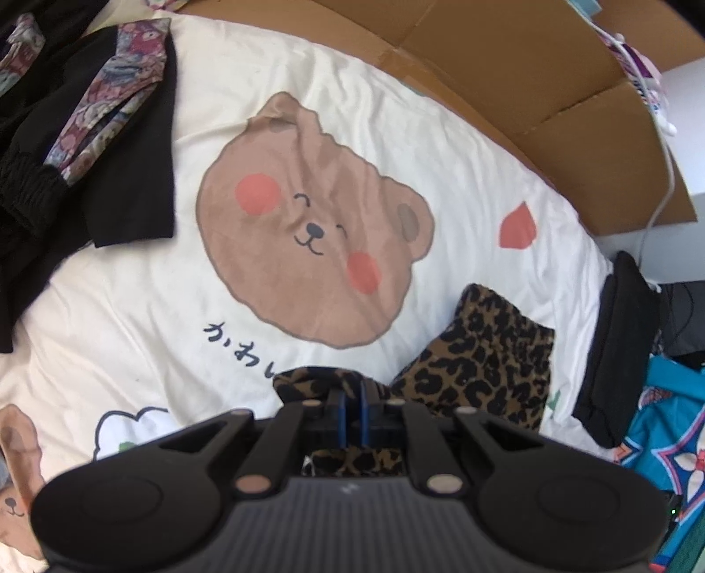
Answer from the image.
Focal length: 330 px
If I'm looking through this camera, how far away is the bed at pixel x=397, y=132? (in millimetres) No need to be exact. 277 mm
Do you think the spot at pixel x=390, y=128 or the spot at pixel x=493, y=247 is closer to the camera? the spot at pixel x=390, y=128
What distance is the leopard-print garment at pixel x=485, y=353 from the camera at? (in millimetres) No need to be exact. 277 mm
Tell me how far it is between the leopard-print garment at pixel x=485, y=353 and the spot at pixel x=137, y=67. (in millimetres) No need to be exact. 379 mm
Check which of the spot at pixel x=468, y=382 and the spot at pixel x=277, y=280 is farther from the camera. the spot at pixel x=468, y=382
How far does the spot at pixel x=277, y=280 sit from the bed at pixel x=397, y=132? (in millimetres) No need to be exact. 181 mm
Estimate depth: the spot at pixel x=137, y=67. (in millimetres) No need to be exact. 151 mm
